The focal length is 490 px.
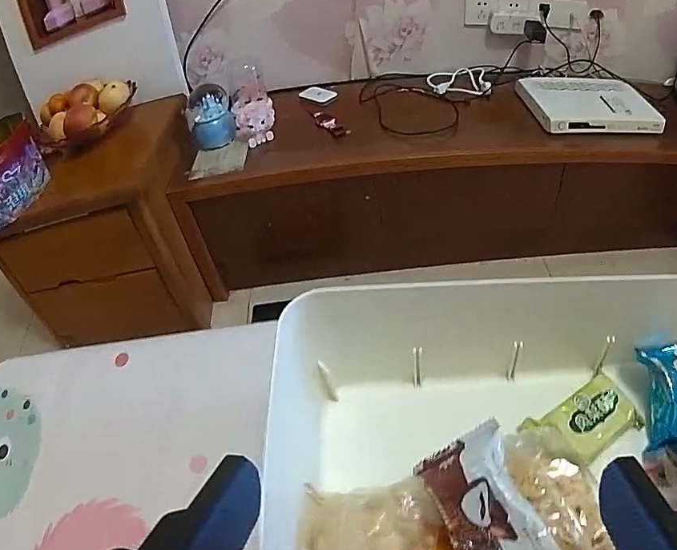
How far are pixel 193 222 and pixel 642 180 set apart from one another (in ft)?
3.531

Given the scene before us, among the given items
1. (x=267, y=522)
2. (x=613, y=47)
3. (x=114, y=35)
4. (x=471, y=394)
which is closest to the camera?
(x=267, y=522)

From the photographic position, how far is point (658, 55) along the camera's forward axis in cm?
114.3

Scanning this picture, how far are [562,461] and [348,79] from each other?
1.241 meters

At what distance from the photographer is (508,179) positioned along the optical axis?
1047 millimetres

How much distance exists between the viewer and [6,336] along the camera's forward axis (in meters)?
1.352

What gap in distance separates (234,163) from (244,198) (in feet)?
0.269

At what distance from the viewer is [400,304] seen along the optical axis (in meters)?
0.252

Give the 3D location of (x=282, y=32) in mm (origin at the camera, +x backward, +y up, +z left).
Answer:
(-1175, 631, 166)

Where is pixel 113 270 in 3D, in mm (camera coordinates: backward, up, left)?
(-1028, 21, 508)

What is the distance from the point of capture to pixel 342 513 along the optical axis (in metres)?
0.215

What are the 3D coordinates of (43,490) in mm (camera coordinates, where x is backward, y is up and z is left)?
(-286, -143, 222)

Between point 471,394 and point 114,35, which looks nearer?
point 471,394

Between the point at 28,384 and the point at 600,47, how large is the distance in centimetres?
147.8

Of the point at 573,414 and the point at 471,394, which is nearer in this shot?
the point at 573,414

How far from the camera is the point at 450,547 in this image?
0.209m

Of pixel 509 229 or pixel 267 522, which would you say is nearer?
pixel 267 522

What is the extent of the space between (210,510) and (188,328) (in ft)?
3.781

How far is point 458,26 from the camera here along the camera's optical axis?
45.60 inches

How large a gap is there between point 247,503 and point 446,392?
0.212 meters

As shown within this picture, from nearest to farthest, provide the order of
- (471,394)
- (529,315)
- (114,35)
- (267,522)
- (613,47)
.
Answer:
1. (267,522)
2. (529,315)
3. (471,394)
4. (114,35)
5. (613,47)

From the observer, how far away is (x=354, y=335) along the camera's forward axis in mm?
269

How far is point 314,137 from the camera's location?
3.616ft
